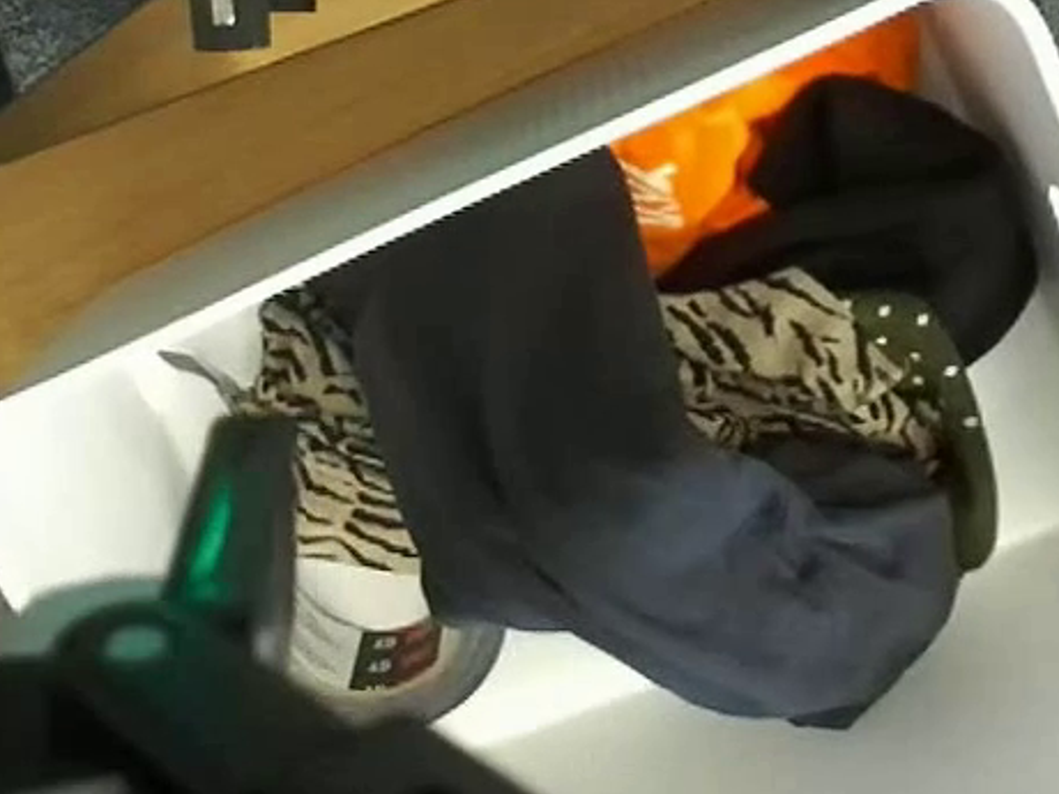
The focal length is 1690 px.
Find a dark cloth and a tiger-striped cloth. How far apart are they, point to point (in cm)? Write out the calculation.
Dark cloth: at (880, 182), depth ≈ 60.5 cm
Tiger-striped cloth: at (779, 367), depth ≈ 60.7 cm
Difference in the image plane ≈ 7.5 cm
Depth difference = 60.7 - 60.5 = 0.2 cm
Distance = sqrt(difference in the image plane^2 + depth difference^2) = sqrt(7.5^2 + 0.2^2) = 7.5 cm
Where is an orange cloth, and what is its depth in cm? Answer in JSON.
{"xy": [687, 159], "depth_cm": 63.1}
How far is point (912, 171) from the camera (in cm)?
60.2
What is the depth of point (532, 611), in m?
0.557
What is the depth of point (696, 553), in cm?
53.6
